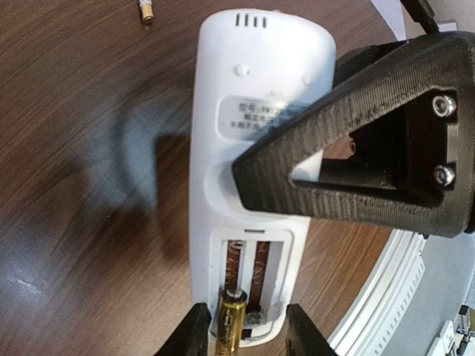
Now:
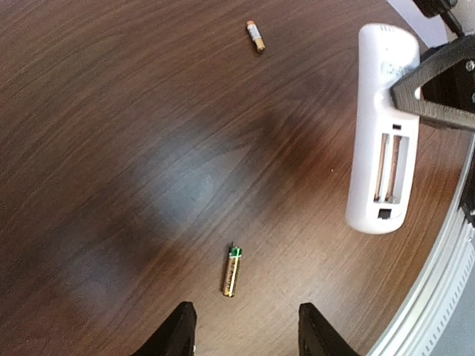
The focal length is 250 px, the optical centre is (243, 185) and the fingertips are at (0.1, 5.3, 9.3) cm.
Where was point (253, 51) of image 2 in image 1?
[138, 22]
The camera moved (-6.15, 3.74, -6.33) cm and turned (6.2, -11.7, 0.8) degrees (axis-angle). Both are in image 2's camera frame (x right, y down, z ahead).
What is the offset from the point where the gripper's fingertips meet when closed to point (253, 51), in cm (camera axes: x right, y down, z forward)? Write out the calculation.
In image 1: (138, 22)
Lens distortion: too large to triangulate
Estimated depth ~ 25.0 cm
Right of the camera ~ 1.1 cm
Down from the camera ~ -14.8 cm
Offset = (right, down, depth) - fingertips = (1.1, -14.8, 25.0) - (0.1, 5.3, 9.3) = (1.0, -20.1, 15.7) cm
If I closed now, would that point be between the fingertips? no
